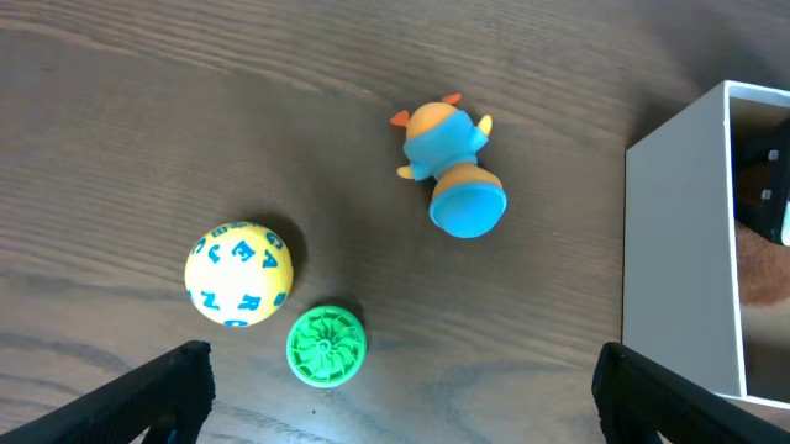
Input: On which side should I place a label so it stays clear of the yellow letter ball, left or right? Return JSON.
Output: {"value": "right"}
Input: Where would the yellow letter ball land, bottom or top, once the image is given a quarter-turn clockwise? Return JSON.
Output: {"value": "top"}
